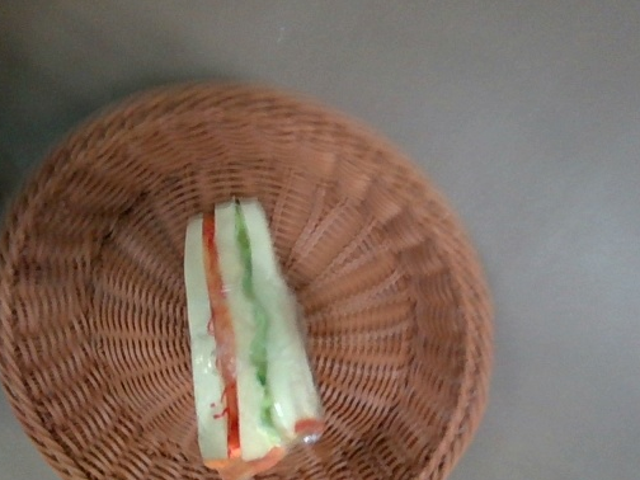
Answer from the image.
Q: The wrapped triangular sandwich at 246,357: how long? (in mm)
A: approximately 136 millimeters
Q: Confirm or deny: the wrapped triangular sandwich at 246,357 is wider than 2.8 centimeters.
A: yes
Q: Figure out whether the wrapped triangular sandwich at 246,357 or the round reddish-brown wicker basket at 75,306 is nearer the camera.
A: the wrapped triangular sandwich
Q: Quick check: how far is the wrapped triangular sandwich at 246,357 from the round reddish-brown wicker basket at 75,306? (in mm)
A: approximately 134 millimeters
